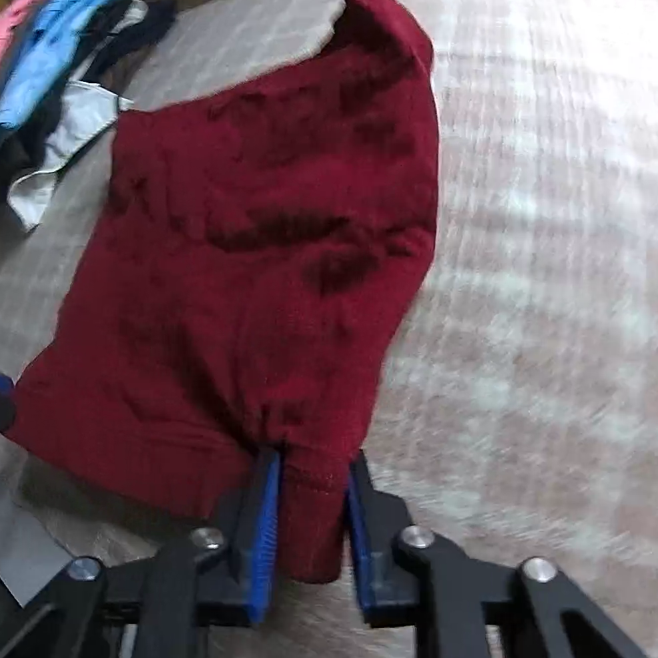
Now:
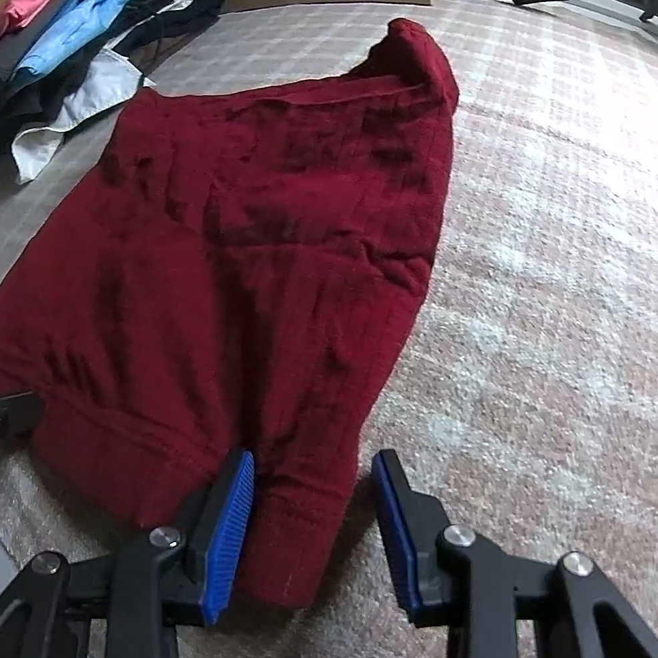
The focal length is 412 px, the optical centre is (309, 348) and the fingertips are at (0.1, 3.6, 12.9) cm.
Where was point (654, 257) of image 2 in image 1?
out of view
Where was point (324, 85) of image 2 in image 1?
[296, 67]
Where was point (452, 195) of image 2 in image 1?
[452, 151]
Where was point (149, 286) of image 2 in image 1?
[167, 302]
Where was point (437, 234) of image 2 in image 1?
[435, 198]
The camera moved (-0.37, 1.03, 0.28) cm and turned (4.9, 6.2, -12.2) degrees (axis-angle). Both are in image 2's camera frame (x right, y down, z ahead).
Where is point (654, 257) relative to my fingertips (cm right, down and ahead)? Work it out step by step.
Same point in image 1: out of view, so can't triangulate
Depth by eye ≈ 13.9 cm
Right of the camera ≈ 16.2 cm
Down from the camera ≈ -4.3 cm
Offset = (right, down, depth) − fingertips = (16.2, -4.3, 13.9) − (0.1, 3.6, 12.9) = (16.1, -7.9, 1.0) cm
Between the fingers? no
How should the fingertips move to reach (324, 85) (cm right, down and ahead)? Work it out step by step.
Same point in image 1: (296, 67)
Lens distortion: too large to triangulate
Depth by eye ≈ 18.7 cm
Right of the camera ≈ 0.8 cm
Down from the camera ≈ -14.0 cm
Offset = (right, down, depth) − fingertips = (0.8, -14.0, 18.7) − (0.1, 3.6, 12.9) = (0.7, -17.6, 5.8) cm
Between the fingers? no
